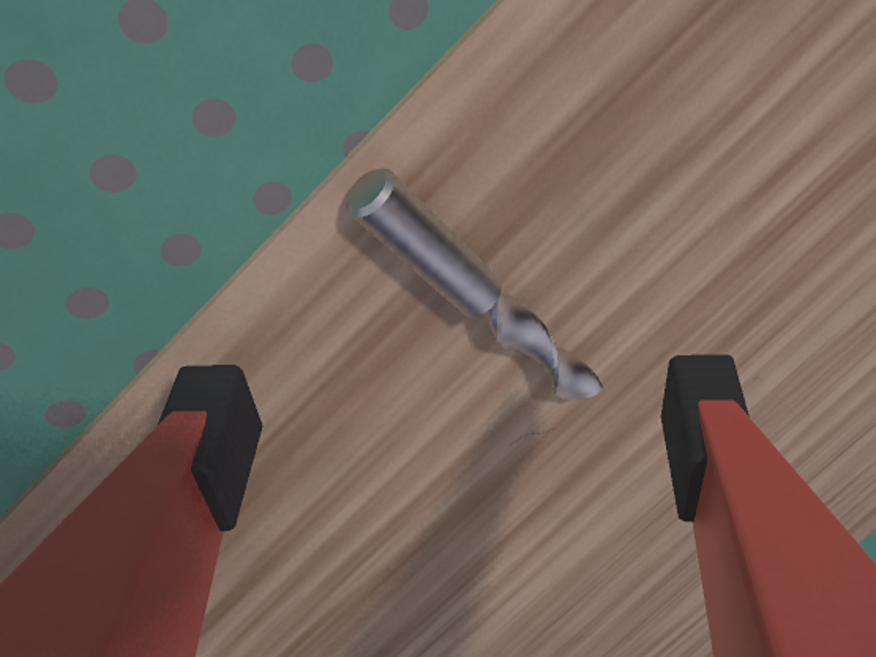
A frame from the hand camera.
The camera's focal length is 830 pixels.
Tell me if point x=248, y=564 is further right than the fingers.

no

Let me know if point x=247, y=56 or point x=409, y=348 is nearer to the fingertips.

point x=409, y=348

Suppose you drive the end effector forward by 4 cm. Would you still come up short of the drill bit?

no

